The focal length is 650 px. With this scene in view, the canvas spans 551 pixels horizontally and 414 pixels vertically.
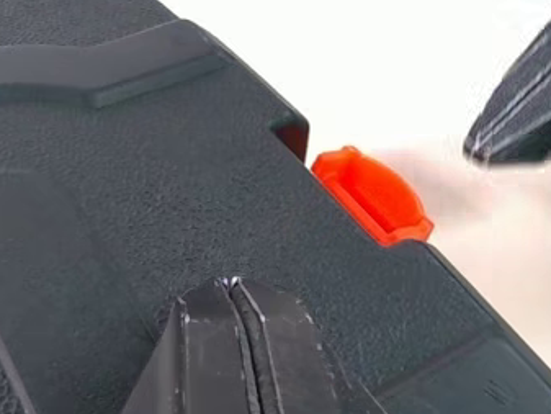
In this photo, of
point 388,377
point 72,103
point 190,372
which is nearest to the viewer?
point 190,372

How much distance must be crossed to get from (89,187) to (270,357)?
62mm

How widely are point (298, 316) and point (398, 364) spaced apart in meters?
0.032

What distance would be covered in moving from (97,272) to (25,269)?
1.2 centimetres

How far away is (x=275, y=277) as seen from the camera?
11.1 cm

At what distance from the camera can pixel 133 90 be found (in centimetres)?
13.7

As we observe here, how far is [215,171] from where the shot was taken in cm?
12.6

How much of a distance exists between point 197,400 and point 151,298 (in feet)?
0.141

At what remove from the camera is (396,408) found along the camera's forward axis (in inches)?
3.93

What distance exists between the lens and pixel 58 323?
0.315ft

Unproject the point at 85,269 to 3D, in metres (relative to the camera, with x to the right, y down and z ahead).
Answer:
(-0.032, 0.010, 0.105)

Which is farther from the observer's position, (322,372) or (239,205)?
(239,205)

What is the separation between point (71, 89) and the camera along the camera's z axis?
5.18 inches

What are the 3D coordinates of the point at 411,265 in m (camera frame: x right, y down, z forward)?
(0.024, 0.011, 0.120)

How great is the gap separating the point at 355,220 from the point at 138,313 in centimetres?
4.6

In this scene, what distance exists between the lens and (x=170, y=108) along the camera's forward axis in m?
0.136

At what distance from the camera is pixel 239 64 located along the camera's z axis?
5.88 inches

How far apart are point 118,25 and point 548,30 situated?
102 mm

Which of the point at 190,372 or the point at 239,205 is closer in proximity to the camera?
the point at 190,372

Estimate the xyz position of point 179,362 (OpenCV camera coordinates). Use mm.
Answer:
(-11, 17, 69)

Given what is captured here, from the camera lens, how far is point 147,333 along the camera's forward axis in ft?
0.323

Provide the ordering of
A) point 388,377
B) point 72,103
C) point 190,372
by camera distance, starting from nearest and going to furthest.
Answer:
point 190,372, point 388,377, point 72,103

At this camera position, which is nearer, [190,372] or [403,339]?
[190,372]
